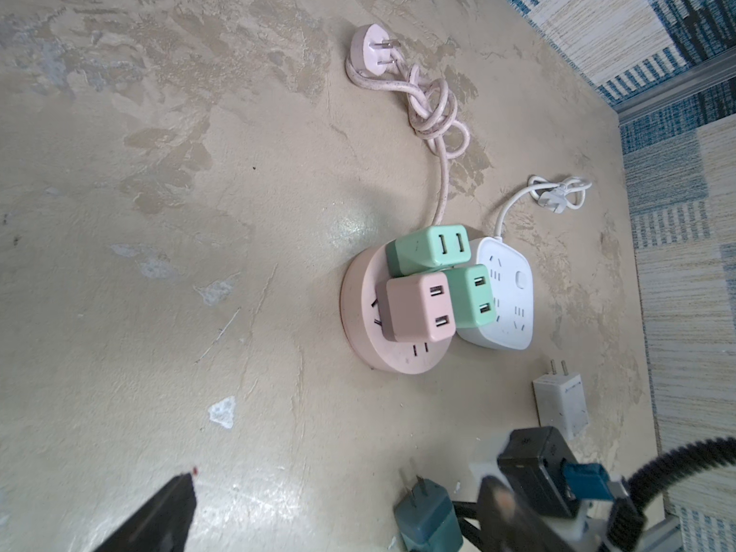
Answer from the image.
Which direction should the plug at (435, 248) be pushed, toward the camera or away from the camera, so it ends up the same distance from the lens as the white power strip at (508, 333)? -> away from the camera
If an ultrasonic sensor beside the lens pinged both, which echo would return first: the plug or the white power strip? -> the plug
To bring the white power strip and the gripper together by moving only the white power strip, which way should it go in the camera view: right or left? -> left
